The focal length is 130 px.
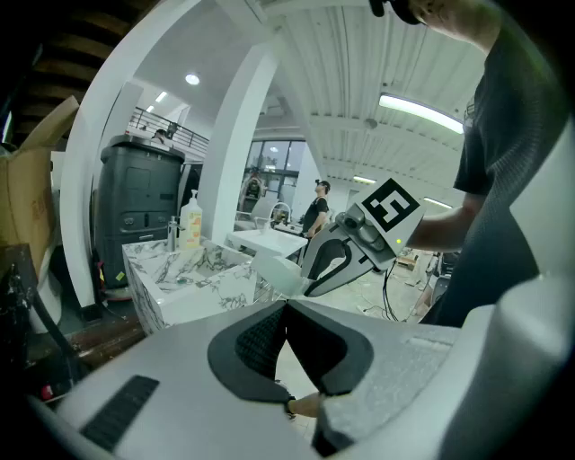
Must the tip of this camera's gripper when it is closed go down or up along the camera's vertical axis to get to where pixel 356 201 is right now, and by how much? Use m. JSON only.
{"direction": "up", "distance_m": 0.092}

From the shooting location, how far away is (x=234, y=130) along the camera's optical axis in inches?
29.51

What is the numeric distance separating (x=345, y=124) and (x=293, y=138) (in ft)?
13.720

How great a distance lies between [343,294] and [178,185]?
8.023 feet

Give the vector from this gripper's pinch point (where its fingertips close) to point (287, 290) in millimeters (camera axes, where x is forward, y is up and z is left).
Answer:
(45, -20, 7)

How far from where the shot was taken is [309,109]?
6.219ft

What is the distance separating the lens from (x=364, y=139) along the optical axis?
7.505 ft

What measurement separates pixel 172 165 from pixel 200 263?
70.4 cm

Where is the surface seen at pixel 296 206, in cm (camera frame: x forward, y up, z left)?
(561.6, 101.0, -40.0)

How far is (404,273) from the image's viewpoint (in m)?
3.331

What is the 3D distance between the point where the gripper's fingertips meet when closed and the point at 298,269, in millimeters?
93

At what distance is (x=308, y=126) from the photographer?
2.144m

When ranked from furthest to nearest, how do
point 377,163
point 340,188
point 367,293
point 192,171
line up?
1. point 340,188
2. point 377,163
3. point 367,293
4. point 192,171

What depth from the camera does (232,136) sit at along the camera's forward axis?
756mm

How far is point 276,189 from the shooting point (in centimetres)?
608.0

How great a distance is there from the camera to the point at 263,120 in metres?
4.846

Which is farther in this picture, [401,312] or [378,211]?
[401,312]

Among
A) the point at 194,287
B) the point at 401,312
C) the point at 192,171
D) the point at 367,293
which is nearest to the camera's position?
the point at 194,287

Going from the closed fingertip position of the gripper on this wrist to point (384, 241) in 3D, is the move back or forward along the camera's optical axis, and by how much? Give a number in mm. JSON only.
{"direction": "forward", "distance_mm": 41}

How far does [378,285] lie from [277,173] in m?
5.714

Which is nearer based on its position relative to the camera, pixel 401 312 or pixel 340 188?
pixel 401 312

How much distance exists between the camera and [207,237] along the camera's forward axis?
878 mm

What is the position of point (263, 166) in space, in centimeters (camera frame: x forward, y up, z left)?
(614.7, 307.7, 114.4)

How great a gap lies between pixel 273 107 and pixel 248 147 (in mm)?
5047

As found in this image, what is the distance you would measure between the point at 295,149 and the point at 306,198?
7.782ft

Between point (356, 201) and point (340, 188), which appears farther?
point (340, 188)

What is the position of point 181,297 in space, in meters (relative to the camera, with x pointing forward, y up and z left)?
(0.269, -0.170, 0.264)
